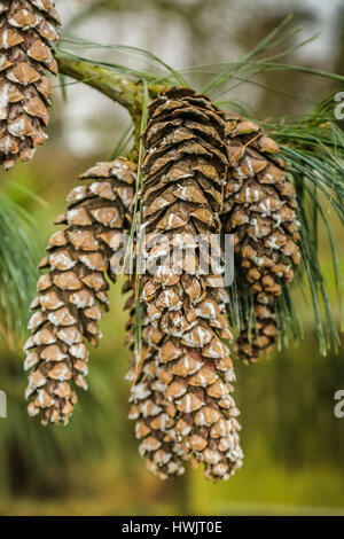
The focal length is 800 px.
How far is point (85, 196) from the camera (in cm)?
39.1
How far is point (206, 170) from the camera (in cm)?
35.4
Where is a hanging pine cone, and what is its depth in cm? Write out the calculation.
Pixel: (182, 281)
Edges: (176, 88), (210, 477)
Span in the image = √((210 − 176)² + (477 − 88)²) = 390 px
True span ≈ 17.5 cm
Depth = focal length × true span ÷ span in the image = 800 × 17.5 ÷ 390 = 35.9 cm
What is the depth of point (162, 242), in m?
0.340
